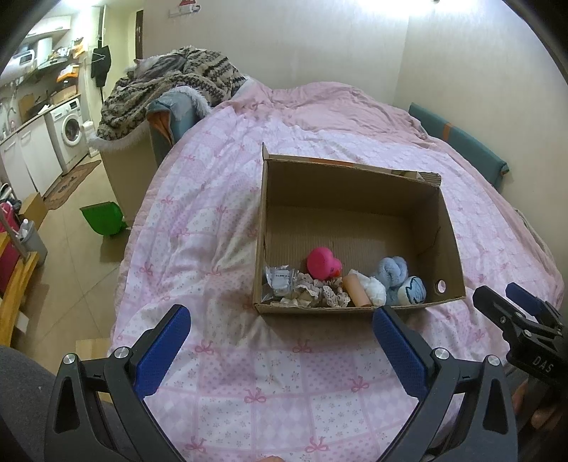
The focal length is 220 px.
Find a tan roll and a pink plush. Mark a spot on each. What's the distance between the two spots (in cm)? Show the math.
Tan roll: pixel (357, 291), depth ≈ 30.1 cm
Pink plush: pixel (321, 263), depth ≈ 33.2 cm
Gap in the image plane ≈ 6.3 cm
Depth gap = 33.2 - 30.1 = 3.1 cm
Straight-line distance = sqrt(gap in the image plane^2 + depth gap^2) = sqrt(6.3^2 + 3.1^2) = 7.0 cm
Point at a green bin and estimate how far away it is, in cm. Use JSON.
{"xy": [103, 217], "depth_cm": 92.0}
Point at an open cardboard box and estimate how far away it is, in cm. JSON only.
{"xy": [355, 188], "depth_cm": 34.8}
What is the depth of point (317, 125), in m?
0.971
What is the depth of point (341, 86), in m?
1.260
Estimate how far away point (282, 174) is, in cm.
33.3
